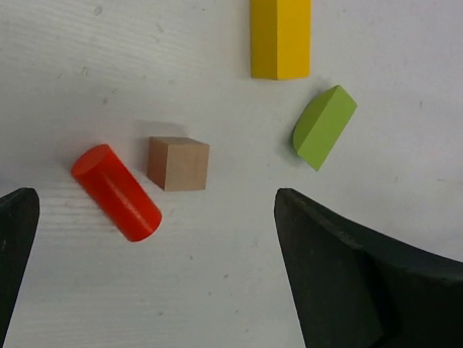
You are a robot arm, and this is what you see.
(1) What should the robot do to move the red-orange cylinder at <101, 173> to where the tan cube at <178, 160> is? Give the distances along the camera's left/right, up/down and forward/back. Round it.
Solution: 4 centimeters right, then 1 centimeter up, then 1 centimeter forward.
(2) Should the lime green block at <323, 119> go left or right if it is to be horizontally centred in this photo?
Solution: Left.
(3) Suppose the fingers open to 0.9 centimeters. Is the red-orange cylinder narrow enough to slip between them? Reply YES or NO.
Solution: NO.
